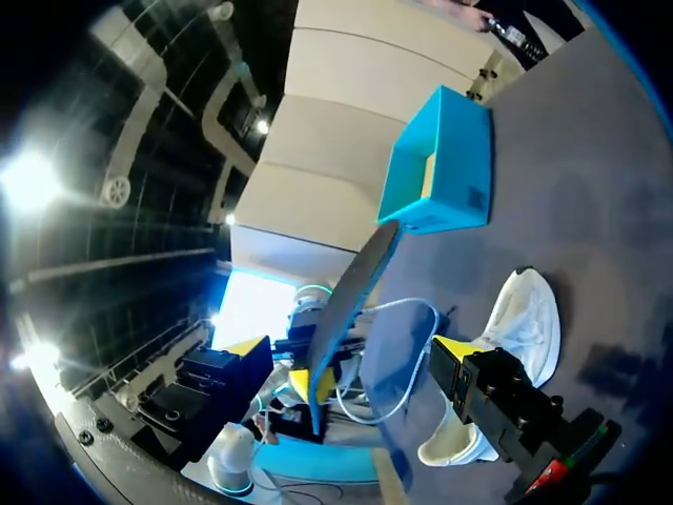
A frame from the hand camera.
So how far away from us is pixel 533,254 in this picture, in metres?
0.248

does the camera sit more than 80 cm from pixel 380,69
yep

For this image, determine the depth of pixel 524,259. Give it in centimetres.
26.7

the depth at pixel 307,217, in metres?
1.837

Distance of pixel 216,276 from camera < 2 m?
nope

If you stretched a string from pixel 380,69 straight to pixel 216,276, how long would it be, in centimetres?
534.1

